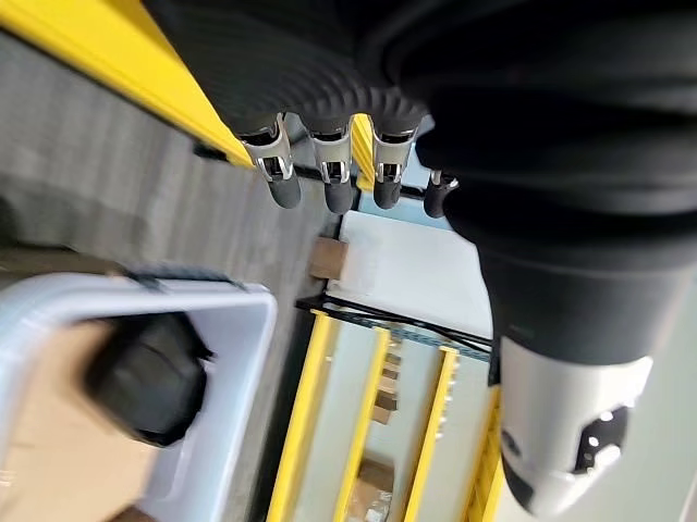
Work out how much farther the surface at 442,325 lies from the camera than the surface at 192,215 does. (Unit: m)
approx. 0.829m
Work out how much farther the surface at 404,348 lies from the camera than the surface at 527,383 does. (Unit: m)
approx. 1.649m
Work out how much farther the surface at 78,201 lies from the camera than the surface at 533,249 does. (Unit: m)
approx. 0.541m
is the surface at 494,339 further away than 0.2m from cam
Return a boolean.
false
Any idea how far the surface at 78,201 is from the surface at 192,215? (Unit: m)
approx. 0.256m
